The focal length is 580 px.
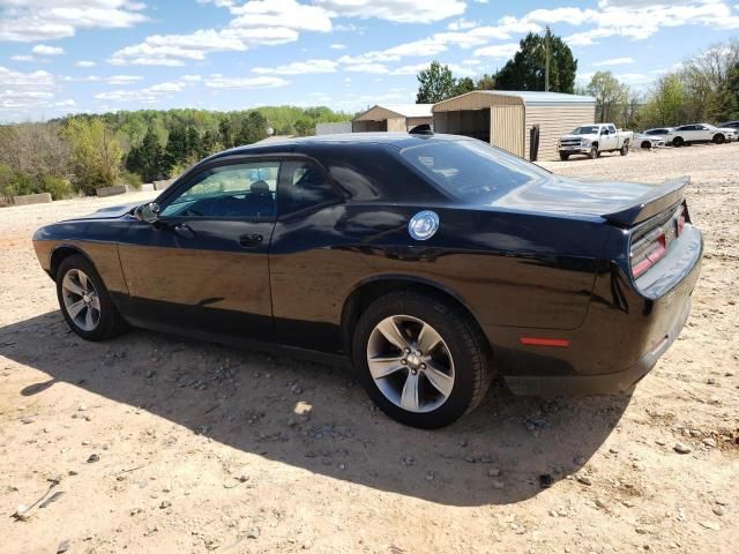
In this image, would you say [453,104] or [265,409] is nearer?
[265,409]

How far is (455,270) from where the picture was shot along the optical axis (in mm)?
2904

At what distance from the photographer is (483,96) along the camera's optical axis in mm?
30688

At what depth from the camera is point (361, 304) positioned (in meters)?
3.38

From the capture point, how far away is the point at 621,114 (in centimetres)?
7281

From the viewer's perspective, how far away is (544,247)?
2674 millimetres

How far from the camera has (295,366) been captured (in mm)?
4230

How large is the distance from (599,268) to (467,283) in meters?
0.63

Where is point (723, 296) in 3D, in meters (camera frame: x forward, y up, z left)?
(4.91, -0.16, -3.02)

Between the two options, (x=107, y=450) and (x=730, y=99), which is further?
(x=730, y=99)

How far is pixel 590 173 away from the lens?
19406 millimetres

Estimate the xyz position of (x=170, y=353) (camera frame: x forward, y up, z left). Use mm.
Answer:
(4629, -617, 1601)

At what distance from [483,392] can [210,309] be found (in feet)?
6.55

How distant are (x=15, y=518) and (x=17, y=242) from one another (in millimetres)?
9725

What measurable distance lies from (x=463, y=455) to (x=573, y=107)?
34.7 m

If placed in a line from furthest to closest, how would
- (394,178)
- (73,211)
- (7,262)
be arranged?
(73,211), (7,262), (394,178)

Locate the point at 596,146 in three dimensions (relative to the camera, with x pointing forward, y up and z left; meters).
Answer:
(29.52, 6.72, -11.63)

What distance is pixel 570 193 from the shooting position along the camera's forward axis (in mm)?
3369

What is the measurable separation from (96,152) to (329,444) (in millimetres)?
38185

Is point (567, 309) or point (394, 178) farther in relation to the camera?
point (394, 178)

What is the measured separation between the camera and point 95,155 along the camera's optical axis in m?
35.8

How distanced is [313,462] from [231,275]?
4.53ft

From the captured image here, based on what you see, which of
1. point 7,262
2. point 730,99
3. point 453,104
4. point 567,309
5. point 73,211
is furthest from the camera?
point 730,99
